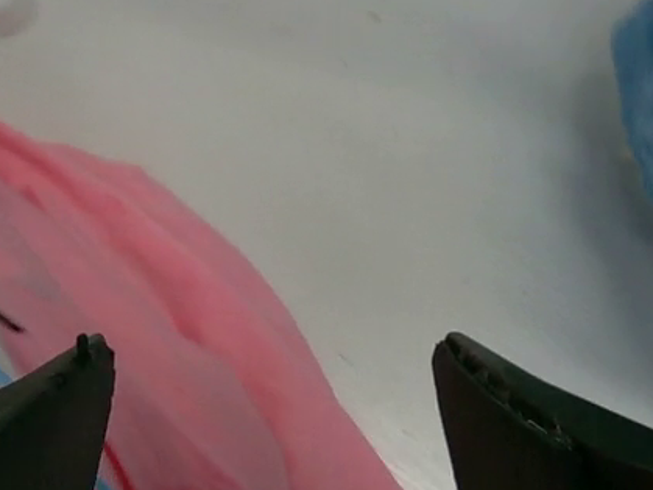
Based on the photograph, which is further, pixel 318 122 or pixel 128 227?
pixel 318 122

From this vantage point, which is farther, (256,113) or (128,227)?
(256,113)

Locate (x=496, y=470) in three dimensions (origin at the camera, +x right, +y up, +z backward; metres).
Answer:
(0.030, -0.040, -0.111)

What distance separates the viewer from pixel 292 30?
450mm

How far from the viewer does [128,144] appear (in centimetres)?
41.2

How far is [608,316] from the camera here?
373mm

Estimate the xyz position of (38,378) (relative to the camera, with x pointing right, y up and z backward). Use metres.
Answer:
(-0.053, -0.025, -0.109)

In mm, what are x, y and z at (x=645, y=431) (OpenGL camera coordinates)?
(45, -27, -91)

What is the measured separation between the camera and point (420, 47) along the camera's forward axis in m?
0.446

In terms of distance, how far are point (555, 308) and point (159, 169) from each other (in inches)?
10.36

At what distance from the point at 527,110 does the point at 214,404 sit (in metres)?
0.284

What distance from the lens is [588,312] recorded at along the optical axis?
37.4 centimetres

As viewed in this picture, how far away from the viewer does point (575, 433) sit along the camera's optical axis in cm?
8.8

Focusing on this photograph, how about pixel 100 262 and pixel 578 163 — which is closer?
pixel 100 262

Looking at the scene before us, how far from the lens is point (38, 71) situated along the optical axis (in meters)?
0.434

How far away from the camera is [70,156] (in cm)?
39.6

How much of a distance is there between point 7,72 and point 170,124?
13.4 centimetres

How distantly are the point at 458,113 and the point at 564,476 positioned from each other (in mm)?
365

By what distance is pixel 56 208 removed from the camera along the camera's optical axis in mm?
357

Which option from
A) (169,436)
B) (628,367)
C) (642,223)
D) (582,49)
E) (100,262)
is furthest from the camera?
(582,49)

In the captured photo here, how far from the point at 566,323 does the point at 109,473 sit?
0.870 feet

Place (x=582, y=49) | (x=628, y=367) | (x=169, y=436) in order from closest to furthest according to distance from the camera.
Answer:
(x=169, y=436) < (x=628, y=367) < (x=582, y=49)
